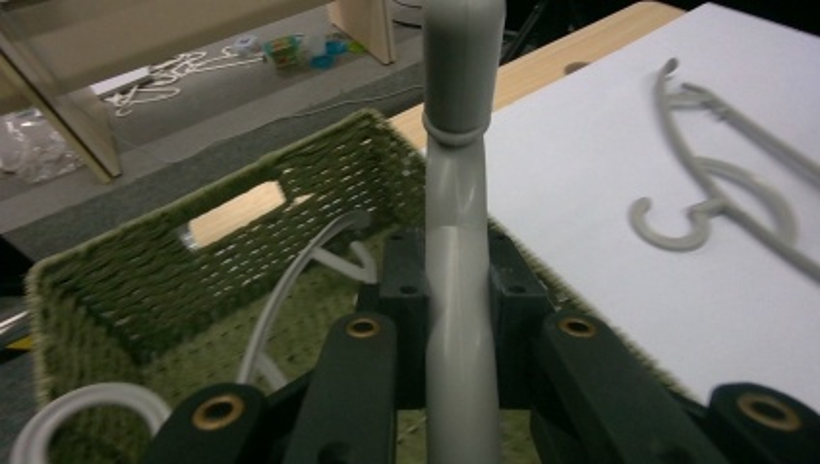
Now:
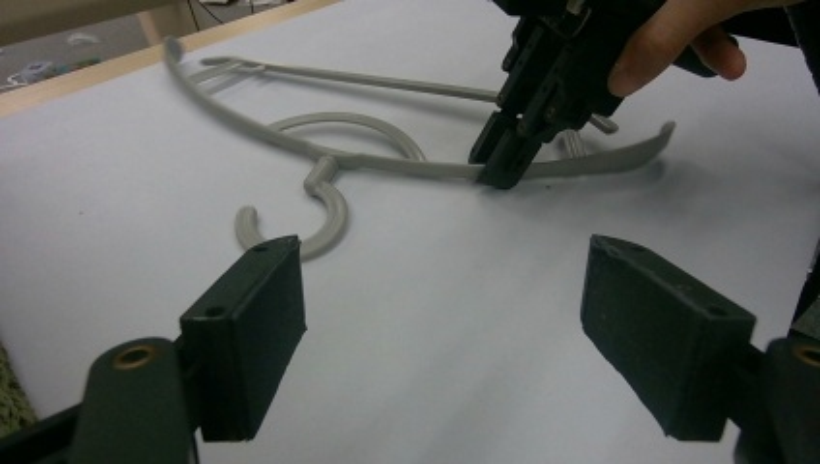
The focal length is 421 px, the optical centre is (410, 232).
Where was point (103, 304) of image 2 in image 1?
hidden
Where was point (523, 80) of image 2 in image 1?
out of view
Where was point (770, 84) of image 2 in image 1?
out of view
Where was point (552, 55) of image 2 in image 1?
out of view
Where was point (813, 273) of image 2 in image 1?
out of view
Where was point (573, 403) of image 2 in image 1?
out of view
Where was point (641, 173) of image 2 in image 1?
out of view
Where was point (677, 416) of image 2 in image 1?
on the gripper
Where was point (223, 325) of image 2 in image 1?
on the gripper
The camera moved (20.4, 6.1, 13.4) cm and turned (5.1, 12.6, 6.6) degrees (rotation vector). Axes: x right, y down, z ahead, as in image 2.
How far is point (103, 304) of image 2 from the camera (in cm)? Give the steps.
In image 1: hidden, so can't triangulate
Depth by eye ~ 20.8 cm
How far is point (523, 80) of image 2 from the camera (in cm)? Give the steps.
In image 1: out of view, so can't triangulate
Depth by eye ~ 25.0 cm
